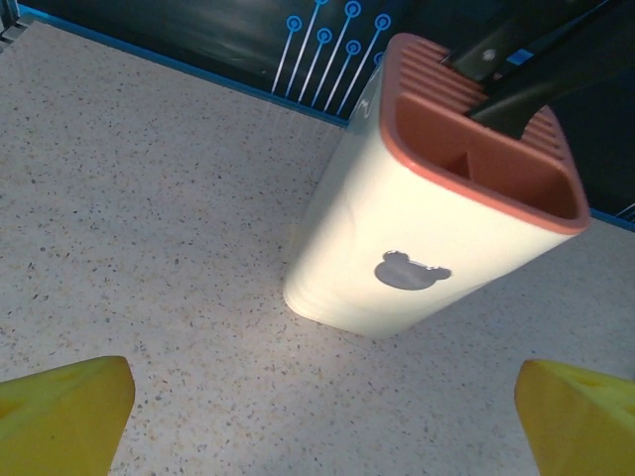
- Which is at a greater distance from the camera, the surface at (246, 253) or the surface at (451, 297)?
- I think the surface at (246, 253).
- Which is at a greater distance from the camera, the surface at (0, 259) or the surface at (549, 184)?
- I think the surface at (0, 259).
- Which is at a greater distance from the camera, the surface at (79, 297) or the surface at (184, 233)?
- I think the surface at (184, 233).
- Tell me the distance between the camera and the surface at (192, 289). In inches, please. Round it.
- The camera is 13 inches from the surface at (192, 289).
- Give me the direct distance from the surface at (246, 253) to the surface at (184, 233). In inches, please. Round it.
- I'd say 2 inches.
